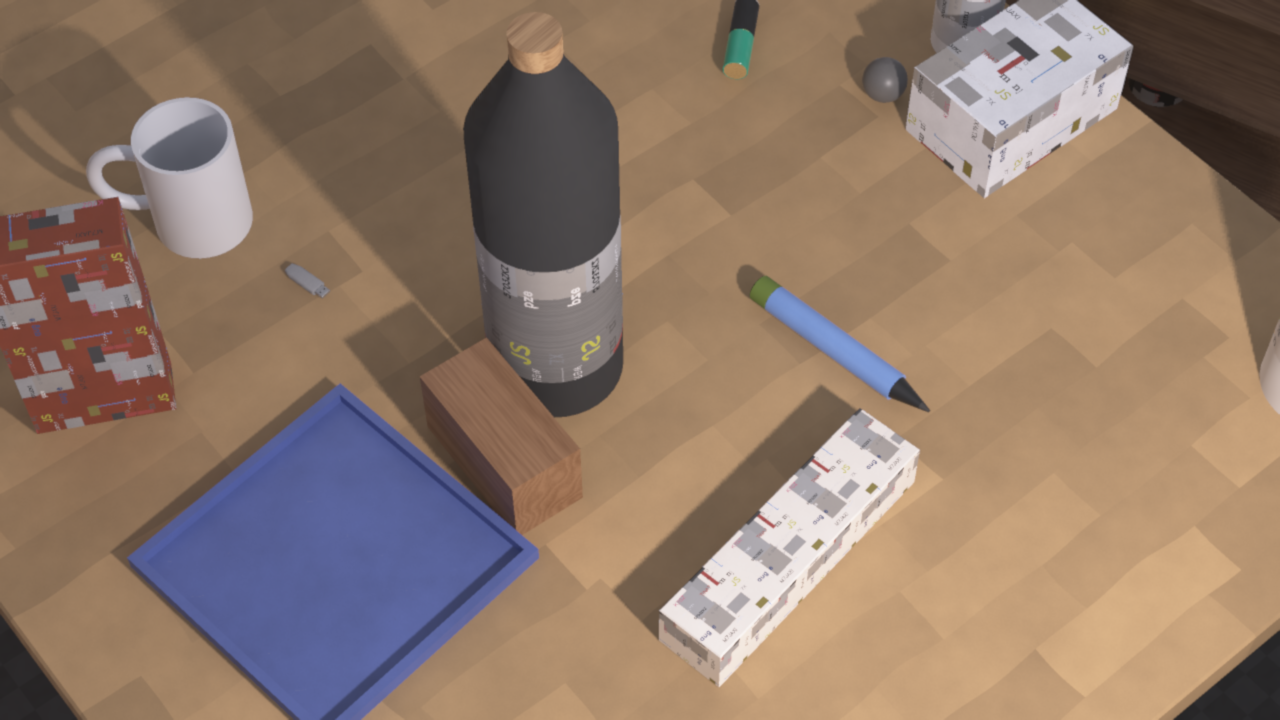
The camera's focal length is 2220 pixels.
Tell me how far it is between the plug @ [307, 280] and pixel [390, 637]. 0.27 meters
Find the depth of the ball @ [884, 79]. 1.55 meters
How far does the box @ [1016, 89] lie from the point of view of this shot? 1.49 meters
depth from camera for the plug @ [307, 280] 1.48 meters
Where along the depth axis is pixel [100, 196], counting from the camera? 1.48 meters
Say how far the box @ [1016, 89] is from the ball @ [884, 79]. 0.10 meters
